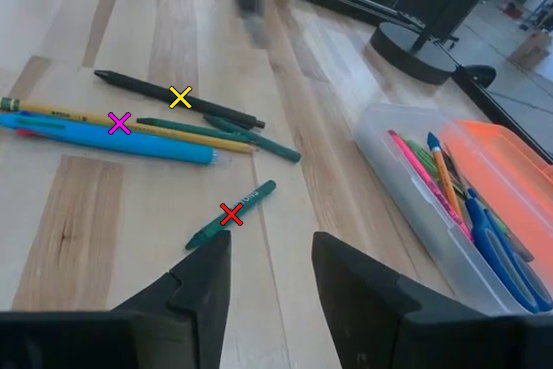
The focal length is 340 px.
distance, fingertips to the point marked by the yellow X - 203 mm.
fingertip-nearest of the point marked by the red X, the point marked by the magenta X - The point marked by the red X.
